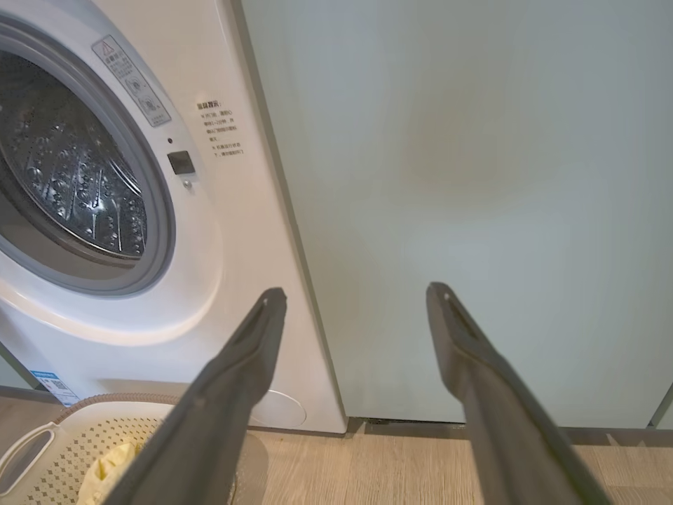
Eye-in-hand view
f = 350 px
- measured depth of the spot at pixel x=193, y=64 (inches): 10.8
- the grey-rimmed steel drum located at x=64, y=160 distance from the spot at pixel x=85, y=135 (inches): 2.5
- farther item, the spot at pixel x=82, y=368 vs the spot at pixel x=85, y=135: spot at pixel x=82, y=368
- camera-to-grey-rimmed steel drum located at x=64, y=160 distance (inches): 18.2
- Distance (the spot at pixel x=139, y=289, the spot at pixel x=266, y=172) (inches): 11.2
